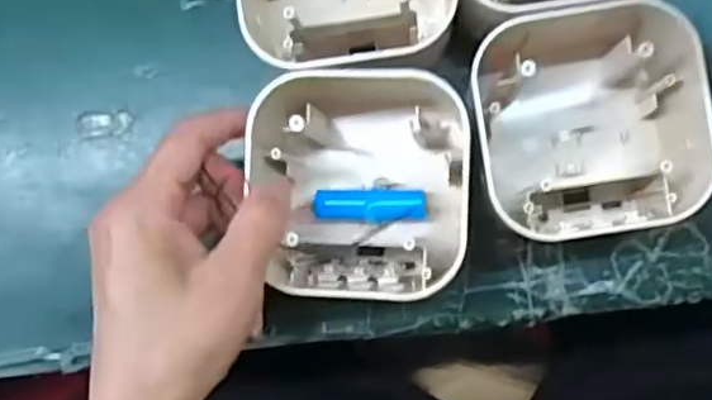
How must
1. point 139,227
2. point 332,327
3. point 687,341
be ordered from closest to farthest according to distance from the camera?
point 139,227
point 332,327
point 687,341

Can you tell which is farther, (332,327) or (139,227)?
(332,327)

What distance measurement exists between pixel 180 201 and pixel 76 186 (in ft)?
0.34

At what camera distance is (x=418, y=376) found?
23.01 inches

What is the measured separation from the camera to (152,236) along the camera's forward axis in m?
0.26

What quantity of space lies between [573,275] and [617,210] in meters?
0.04

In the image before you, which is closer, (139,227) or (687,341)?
(139,227)

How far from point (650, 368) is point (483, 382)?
0.421ft

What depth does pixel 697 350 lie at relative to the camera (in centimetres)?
53.2

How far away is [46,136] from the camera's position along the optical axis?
35.7 centimetres

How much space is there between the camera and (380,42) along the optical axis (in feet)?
1.12

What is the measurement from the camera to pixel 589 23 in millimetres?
327

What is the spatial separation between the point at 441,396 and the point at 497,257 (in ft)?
0.91

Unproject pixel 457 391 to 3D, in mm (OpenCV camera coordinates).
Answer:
(83, 155, 581)

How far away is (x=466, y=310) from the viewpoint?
338 millimetres

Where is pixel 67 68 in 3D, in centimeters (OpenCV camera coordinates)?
(-14.1, -6.4, 35.9)

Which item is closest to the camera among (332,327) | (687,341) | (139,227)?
(139,227)

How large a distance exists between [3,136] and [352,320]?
0.639 ft

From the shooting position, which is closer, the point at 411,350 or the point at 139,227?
the point at 139,227

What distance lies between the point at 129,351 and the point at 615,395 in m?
0.41

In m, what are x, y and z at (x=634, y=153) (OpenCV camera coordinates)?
(0.129, -0.021, 0.331)

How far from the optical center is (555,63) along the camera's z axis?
1.084 ft

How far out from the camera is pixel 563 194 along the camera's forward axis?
331 millimetres
